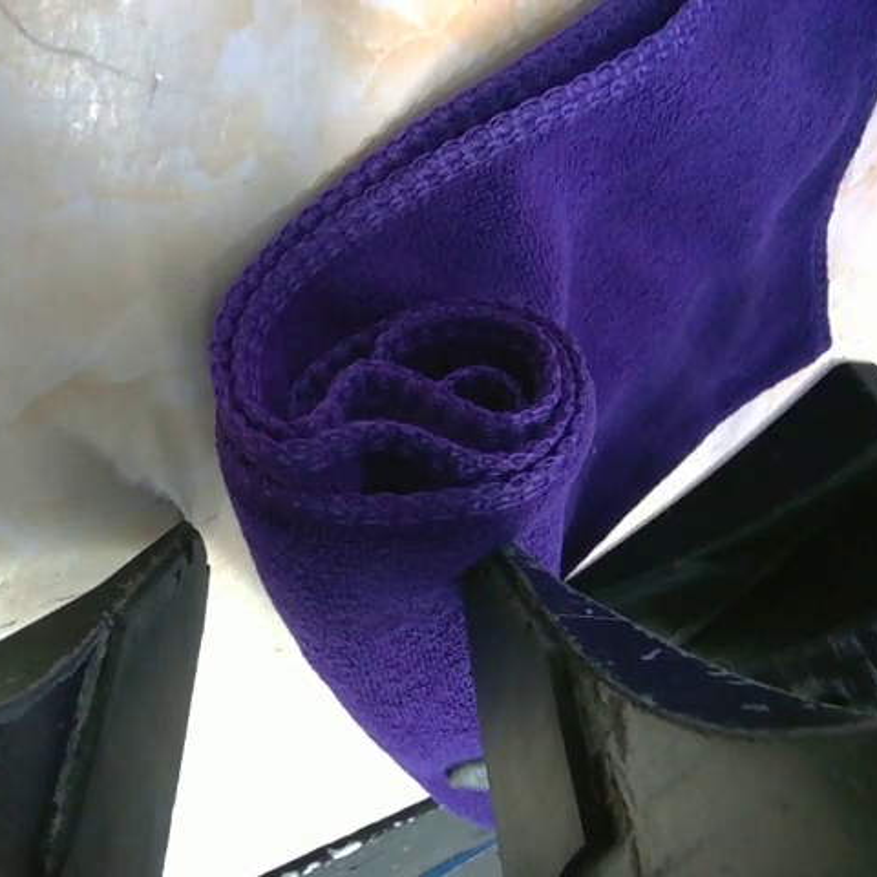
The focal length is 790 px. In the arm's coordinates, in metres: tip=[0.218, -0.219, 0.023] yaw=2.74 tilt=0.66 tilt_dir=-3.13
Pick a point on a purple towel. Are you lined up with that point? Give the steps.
Purple towel: pixel (501, 327)
Where the gripper would land if lowered straight down: (329, 541)
Error right in the picture ~ 0.030 m
Error up in the picture ~ 0.040 m
Picture right, in the arm's axes = (cos(yaw), sin(yaw)) = (cos(2.74), sin(2.74)) = (-0.920, 0.391)
Picture up, in the arm's axes = (-sin(yaw), cos(yaw)) = (-0.391, -0.920)
Move = error right * picture right + error up * picture up = 0.030 * (-0.920, 0.391) + 0.040 * (-0.391, -0.920) = (-0.043, -0.025) m
Goal = tip + move = (0.218, -0.219) + (-0.043, -0.025) = (0.175, -0.244) m
Distance to move = sqrt((-0.043)**2 + (-0.025)**2) = 0.050 m
Lined up (within 0.02 m)? 0.050 >= 0.02, so no
